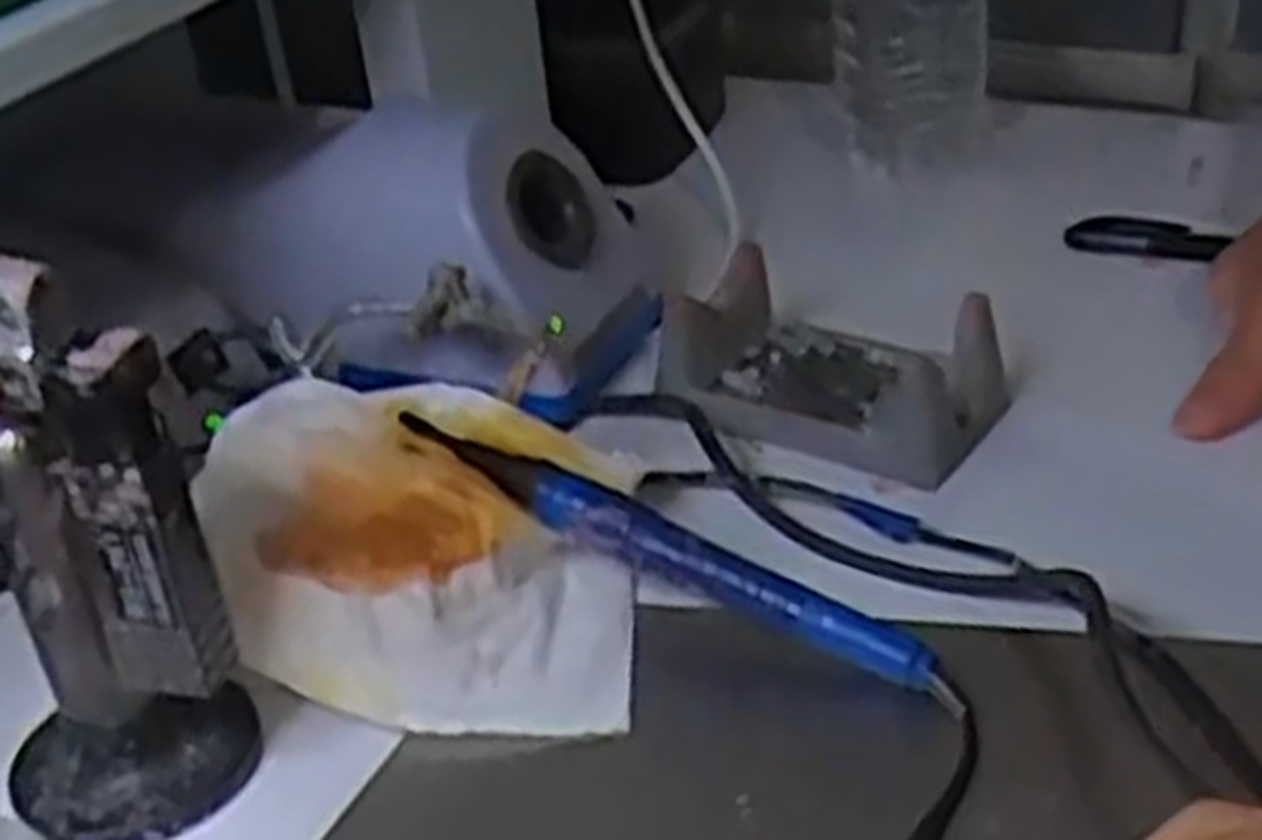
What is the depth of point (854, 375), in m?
0.519
